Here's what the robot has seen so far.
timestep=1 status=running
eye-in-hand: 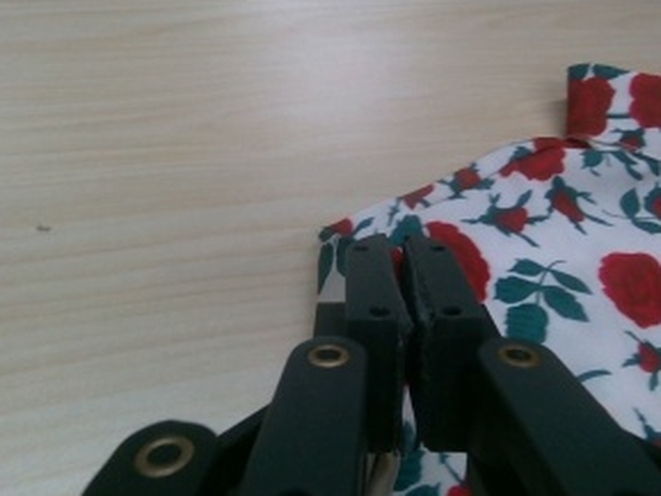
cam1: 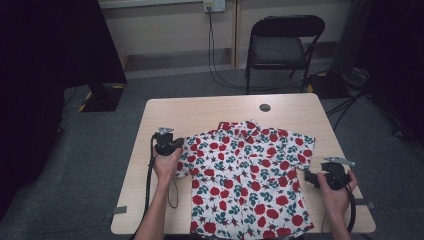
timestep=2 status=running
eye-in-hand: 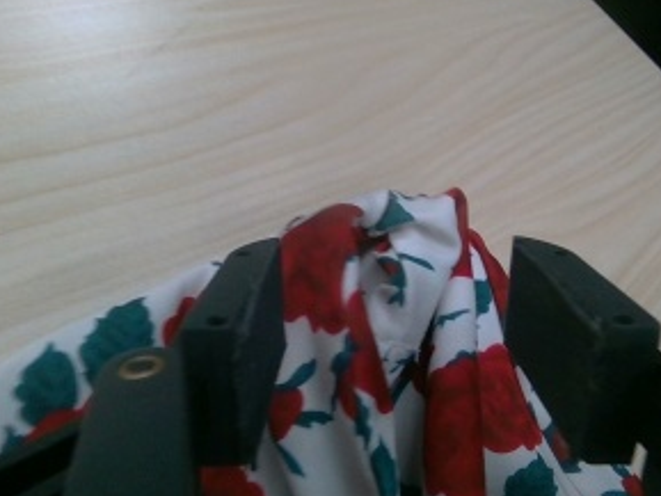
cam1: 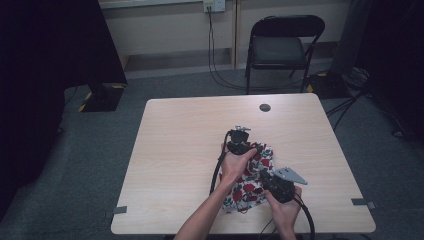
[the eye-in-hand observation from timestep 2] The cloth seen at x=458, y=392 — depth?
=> 4.9 inches.
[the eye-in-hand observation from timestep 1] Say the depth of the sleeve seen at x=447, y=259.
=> 3.9 inches.
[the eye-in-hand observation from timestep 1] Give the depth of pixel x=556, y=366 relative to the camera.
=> 2.7 inches.
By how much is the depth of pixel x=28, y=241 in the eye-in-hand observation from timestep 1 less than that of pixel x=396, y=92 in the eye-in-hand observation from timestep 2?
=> 2.7 inches.
